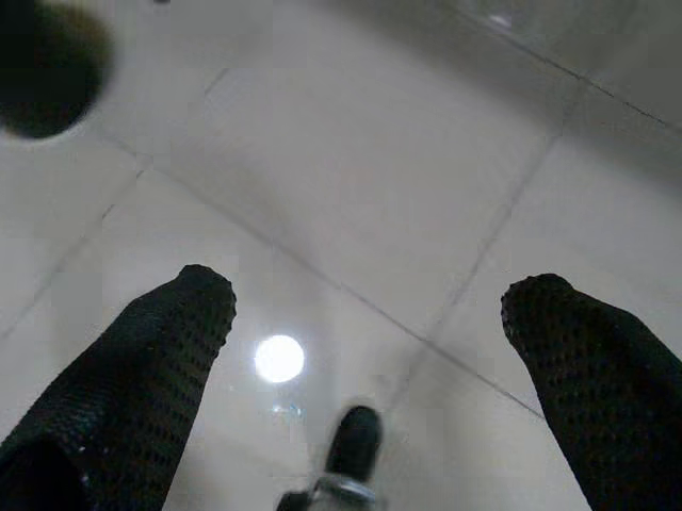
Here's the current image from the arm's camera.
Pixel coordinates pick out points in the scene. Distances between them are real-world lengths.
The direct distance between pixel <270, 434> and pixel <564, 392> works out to twenty-three inches.
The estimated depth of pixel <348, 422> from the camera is twenty-two inches.
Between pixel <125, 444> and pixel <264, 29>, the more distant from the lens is pixel <264, 29>.
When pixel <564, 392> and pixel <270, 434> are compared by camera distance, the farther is pixel <270, 434>.
